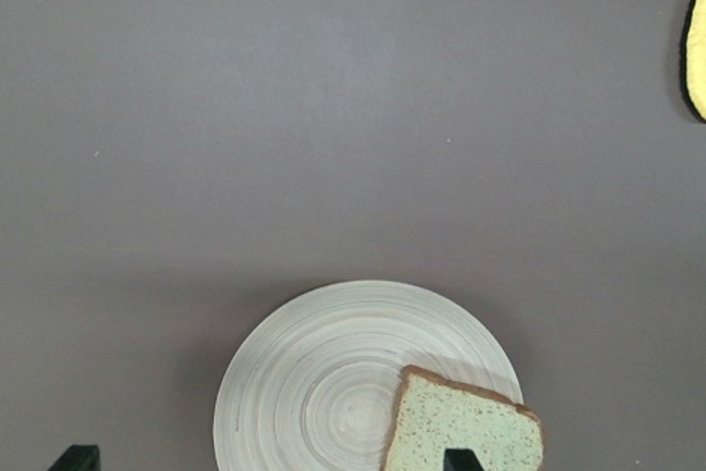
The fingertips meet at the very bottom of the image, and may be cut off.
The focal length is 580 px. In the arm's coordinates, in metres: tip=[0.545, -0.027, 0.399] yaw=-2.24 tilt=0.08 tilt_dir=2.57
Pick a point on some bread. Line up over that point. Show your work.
Bread: pixel (464, 435)
Going straight down, the gripper lands at: (297, 232)
Gap right in the image: about 0.155 m
Gap up in the image: about -0.191 m
Image right, in the arm's axes = (cos(yaw), sin(yaw)) = (cos(-2.24), sin(-2.24)) = (-0.620, -0.784)
Image up, in the arm's axes = (-sin(yaw), cos(yaw)) = (0.784, -0.620)
Move = gap right * image right + gap up * image up = 0.155 * (-0.620, -0.784) + (-0.191) * (0.784, -0.620) = (-0.246, -0.003) m
Target = tip + move = (0.545, -0.027) + (-0.246, -0.003) = (0.299, -0.030) m
Distance to move = sqrt((-0.246)^2 + (-0.003)^2) = 0.246 m
Lined up to begin with (within 0.02 m)? 0.246 >= 0.02, so no
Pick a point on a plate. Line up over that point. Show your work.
Plate: pixel (314, 449)
Going straight down, the gripper lands at: (297, 232)
Gap right in the image: about 0.013 m
Gap up in the image: about -0.220 m
Image right, in the arm's axes = (cos(yaw), sin(yaw)) = (cos(-2.24), sin(-2.24)) = (-0.620, -0.784)
Image up, in the arm's axes = (-sin(yaw), cos(yaw)) = (0.784, -0.620)
Move = gap right * image right + gap up * image up = 0.013 * (-0.620, -0.784) + (-0.220) * (0.784, -0.620) = (-0.181, 0.126) m
Target = tip + move = (0.545, -0.027) + (-0.181, 0.126) = (0.364, 0.099) m
Distance to move = sqrt((-0.181)^2 + 0.126^2) = 0.221 m
Lined up to begin with (within 0.02 m)? 0.221 >= 0.02, so no
